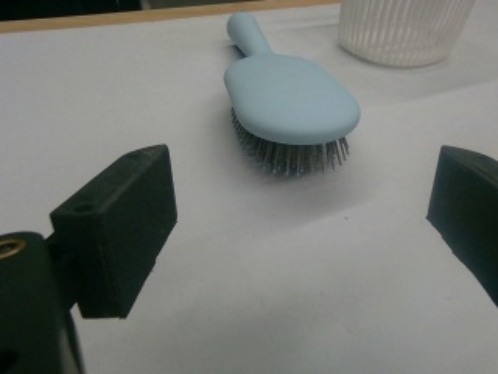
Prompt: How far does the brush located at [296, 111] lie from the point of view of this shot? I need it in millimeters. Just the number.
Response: 174

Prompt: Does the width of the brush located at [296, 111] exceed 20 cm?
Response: no

